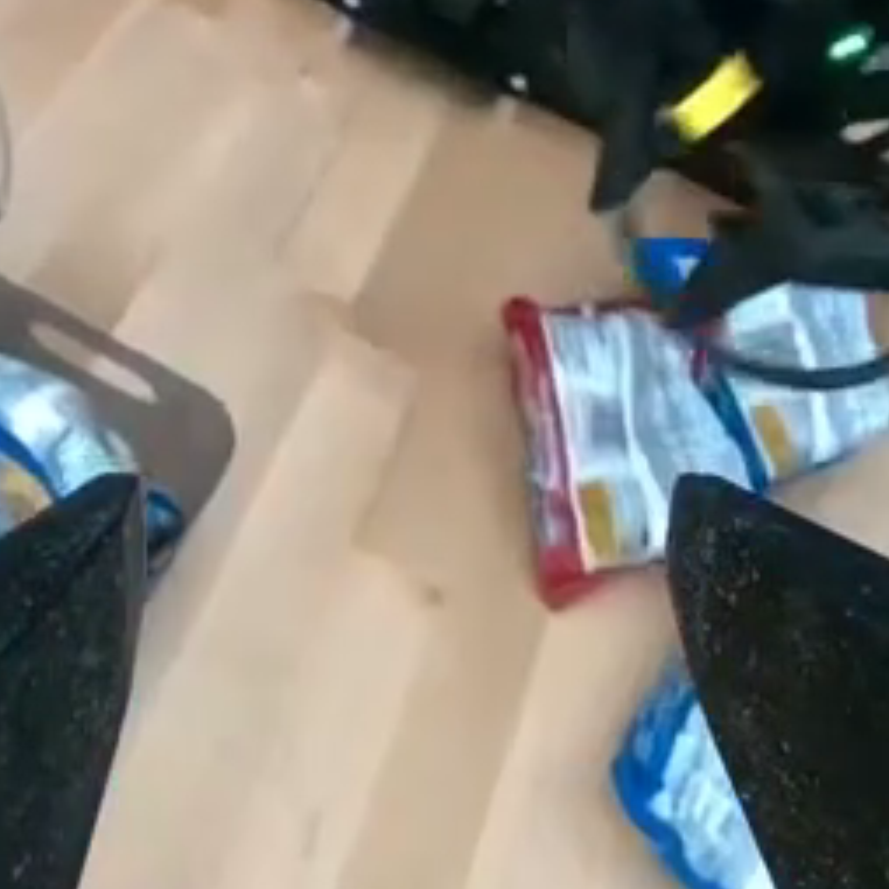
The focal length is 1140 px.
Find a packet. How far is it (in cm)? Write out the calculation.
Location: (617, 414)
Edge pixels: (614, 304), (646, 561)
Apparent size = √((646 - 614)² + (561 - 304)²) = 259 px
True size ≈ 12.8 cm
Depth = focal length · true size / apparent size = 1140 · 12.8 / 259 = 56.3 cm
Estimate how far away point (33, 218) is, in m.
0.556
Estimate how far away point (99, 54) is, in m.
0.620
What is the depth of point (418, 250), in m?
0.600
